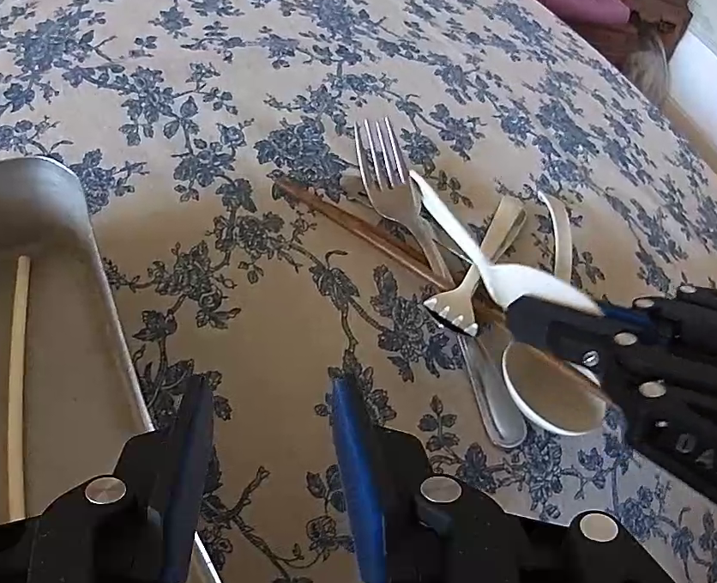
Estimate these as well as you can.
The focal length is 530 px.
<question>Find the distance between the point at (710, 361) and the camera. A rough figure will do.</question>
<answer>16 centimetres.</answer>
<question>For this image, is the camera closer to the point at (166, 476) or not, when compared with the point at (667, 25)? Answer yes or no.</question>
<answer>Yes.</answer>
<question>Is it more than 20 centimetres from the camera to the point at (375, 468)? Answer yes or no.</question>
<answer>No.</answer>
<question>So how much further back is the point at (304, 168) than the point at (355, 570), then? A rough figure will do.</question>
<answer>11 centimetres.</answer>
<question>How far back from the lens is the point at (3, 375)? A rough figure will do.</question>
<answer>17 centimetres.</answer>
